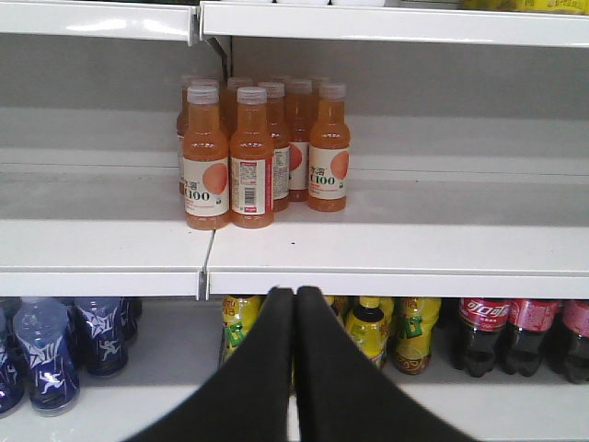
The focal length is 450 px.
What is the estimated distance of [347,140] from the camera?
703mm

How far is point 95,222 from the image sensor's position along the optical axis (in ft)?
2.191

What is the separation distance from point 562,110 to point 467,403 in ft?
1.817

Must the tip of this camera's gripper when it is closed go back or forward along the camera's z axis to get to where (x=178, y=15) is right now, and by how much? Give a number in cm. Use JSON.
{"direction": "forward", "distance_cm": 31.9}

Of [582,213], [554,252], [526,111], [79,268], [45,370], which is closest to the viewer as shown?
[79,268]

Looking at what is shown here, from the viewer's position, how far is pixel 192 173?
2.047 feet

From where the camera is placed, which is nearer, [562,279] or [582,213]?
[562,279]

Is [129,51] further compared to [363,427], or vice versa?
[129,51]

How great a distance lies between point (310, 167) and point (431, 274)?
25.6 cm

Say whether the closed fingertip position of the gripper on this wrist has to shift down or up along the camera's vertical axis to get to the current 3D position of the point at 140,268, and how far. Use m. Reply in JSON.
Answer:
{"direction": "down", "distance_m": 0.045}

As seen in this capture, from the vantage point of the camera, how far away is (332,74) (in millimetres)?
814

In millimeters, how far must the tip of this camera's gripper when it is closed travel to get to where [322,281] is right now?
455

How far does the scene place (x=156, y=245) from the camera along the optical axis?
61.3 cm

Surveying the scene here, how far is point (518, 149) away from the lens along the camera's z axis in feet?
2.881

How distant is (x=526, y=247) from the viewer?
646 mm

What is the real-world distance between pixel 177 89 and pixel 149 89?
0.156 feet

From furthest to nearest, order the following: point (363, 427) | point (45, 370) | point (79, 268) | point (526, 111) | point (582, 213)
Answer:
point (526, 111) > point (582, 213) > point (45, 370) > point (79, 268) > point (363, 427)

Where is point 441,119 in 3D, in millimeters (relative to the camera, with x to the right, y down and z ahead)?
(277, -163, 850)

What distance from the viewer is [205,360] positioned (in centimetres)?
83.7

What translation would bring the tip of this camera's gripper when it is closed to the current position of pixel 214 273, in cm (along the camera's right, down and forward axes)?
(-9.5, 5.1, 43.9)

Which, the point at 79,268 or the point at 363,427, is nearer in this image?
the point at 363,427

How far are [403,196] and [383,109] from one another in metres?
0.168

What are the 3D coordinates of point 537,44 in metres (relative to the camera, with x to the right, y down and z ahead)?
(0.244, -0.162, 0.457)

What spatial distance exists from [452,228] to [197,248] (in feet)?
1.247

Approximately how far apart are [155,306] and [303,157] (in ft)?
1.587

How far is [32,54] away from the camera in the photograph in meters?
0.773

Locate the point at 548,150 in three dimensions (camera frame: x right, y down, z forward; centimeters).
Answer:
(49.1, -10.8, 88.1)
